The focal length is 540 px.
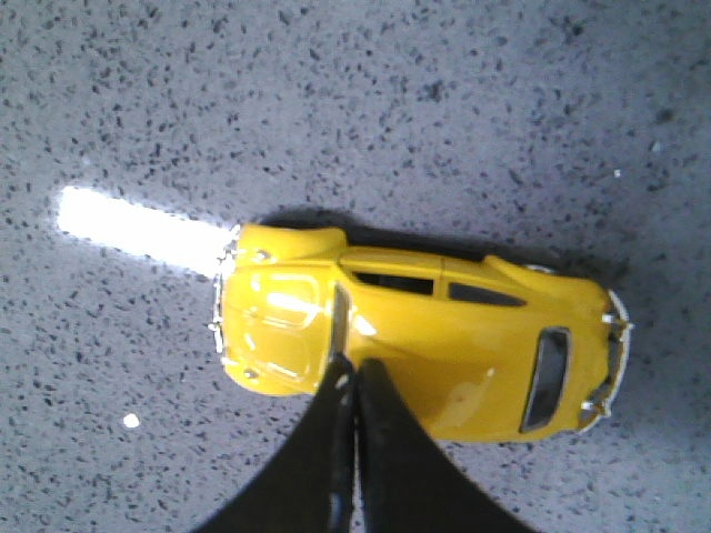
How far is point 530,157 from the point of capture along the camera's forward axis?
149 mm

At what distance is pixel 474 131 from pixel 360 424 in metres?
0.09

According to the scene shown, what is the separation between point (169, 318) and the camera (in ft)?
0.57

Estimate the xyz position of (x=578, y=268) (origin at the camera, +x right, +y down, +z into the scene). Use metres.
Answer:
(0.061, 0.004, 0.154)

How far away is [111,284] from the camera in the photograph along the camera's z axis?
0.17 meters

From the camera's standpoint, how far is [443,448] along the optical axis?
6.68 inches

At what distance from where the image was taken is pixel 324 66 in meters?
0.15

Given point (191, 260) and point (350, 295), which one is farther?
point (191, 260)

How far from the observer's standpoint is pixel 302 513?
0.212ft

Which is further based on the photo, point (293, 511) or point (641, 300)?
point (641, 300)

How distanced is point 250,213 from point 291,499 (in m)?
0.11

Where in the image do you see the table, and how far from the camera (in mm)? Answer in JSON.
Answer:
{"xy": [133, 322], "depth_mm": 175}

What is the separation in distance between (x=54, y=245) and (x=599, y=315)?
0.16 metres

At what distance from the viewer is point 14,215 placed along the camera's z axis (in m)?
0.17

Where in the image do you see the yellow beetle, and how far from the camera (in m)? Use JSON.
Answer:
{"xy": [422, 345], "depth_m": 0.123}

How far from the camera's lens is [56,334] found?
0.18 meters

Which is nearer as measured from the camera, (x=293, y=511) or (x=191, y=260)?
(x=293, y=511)

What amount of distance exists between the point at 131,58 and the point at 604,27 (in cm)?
12.9

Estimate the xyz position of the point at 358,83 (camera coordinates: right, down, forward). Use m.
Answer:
(0.000, -0.047, 0.150)
